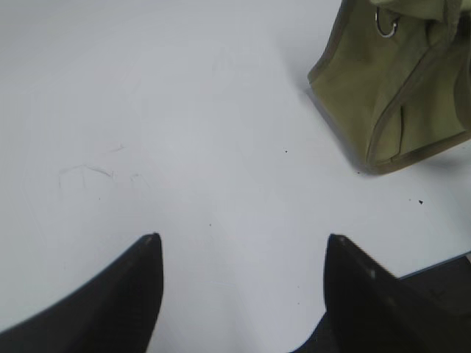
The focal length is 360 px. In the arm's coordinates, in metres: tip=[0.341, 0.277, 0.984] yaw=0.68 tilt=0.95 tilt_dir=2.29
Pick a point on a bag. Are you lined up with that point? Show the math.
Bag: at (397, 96)
Where the gripper would land, going straight down: (253, 348)
Offset right in the picture ≈ 0.134 m
Offset up in the picture ≈ 0.190 m
Picture right, in the arm's axes = (cos(yaw), sin(yaw)) = (cos(0.68), sin(0.68)) = (0.778, 0.629)
Picture up, in the arm's axes = (-sin(yaw), cos(yaw)) = (-0.629, 0.778)
Move = offset right × picture right + offset up × picture up = 0.134 × (0.778, 0.629) + 0.190 × (-0.629, 0.778) = (-0.015, 0.232) m
Goal = tip + move = (0.341, 0.277) + (-0.015, 0.232) = (0.326, 0.509) m
Length of the move = √((-0.015)² + 0.232²) = 0.232 m
Lined up (within 0.02 m)? 0.232 ≥ 0.02, so no
